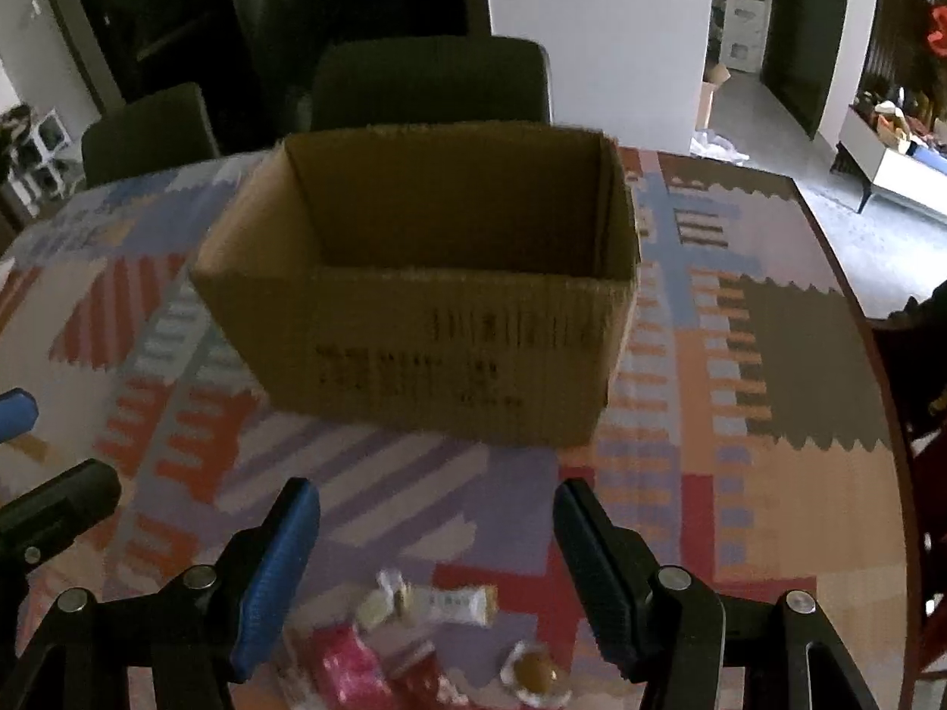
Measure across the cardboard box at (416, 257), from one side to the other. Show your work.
Physical span ≈ 20.5 cm
Edges: (392, 427), (435, 125)
Apparent span = √((435 - 392)² + (427 - 125)²) = 305 px
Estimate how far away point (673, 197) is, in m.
0.44
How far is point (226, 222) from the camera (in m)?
0.26
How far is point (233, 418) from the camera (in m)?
0.35
